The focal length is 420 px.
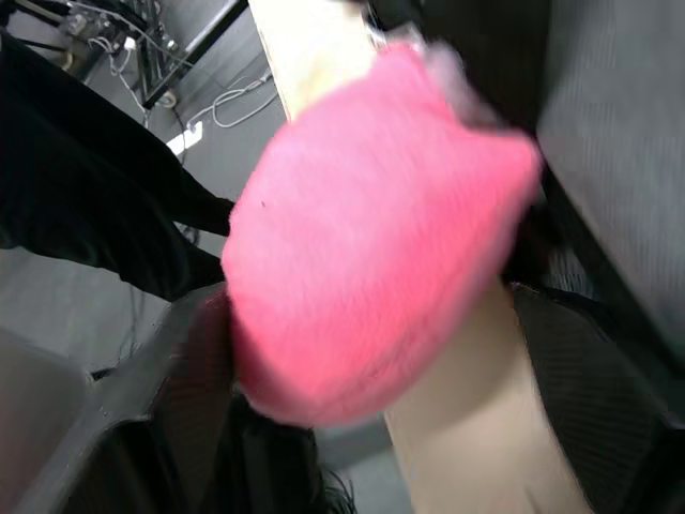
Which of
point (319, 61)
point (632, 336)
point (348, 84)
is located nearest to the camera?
point (632, 336)

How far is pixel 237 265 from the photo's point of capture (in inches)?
3.49

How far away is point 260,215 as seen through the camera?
0.288 ft

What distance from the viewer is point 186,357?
0.070m

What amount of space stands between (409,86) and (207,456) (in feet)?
0.280

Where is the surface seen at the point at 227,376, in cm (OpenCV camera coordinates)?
(-2.4, 2.5, 8.5)

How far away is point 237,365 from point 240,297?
0.049ft

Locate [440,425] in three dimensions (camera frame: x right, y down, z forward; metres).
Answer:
(0.026, 0.045, 0.111)

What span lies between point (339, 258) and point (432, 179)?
0.074 ft

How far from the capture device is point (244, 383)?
3.48 inches

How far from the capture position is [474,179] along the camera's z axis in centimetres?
7.8

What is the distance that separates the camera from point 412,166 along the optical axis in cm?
8.0

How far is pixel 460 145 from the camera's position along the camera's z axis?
0.265ft

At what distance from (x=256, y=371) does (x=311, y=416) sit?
0.047 ft

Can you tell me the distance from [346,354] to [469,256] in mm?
29

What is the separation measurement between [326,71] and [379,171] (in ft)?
0.350

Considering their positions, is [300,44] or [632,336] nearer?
[632,336]

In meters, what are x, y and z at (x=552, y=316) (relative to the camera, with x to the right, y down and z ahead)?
(0.041, 0.012, 0.082)

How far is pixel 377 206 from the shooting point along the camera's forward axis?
7.8cm

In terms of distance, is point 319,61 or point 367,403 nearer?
point 367,403

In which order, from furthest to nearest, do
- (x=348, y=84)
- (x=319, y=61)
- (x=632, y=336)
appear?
1. (x=319, y=61)
2. (x=348, y=84)
3. (x=632, y=336)

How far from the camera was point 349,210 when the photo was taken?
0.079 m
